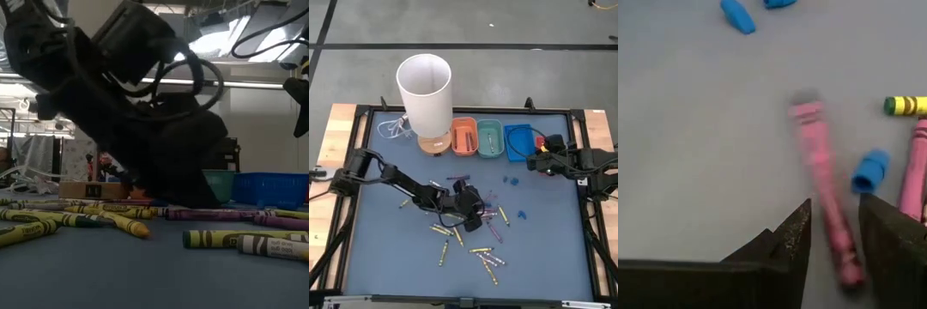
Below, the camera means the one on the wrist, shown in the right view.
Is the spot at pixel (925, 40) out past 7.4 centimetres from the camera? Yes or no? yes
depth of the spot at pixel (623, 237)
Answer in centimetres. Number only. 10.5
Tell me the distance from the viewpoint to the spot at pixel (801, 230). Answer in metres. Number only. 0.072
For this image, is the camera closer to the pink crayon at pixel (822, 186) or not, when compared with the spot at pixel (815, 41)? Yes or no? yes
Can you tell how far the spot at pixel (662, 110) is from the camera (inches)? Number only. 5.4
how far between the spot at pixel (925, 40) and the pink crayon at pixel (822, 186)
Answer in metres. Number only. 0.119
